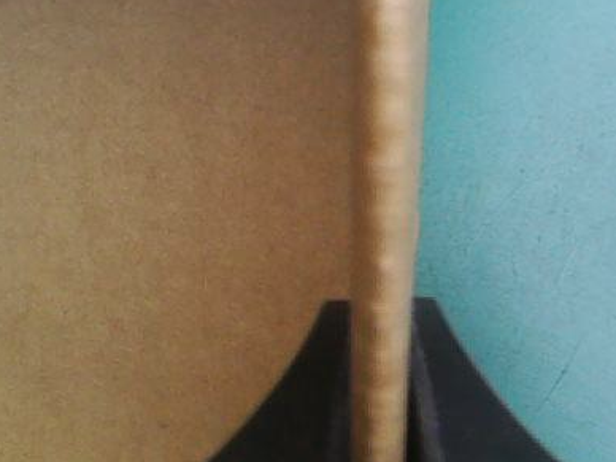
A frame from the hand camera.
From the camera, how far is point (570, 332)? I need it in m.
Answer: Roughly 0.393 m from the viewpoint.
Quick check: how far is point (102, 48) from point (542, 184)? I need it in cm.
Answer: Around 29.3 cm.
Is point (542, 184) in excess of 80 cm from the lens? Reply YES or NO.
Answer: NO
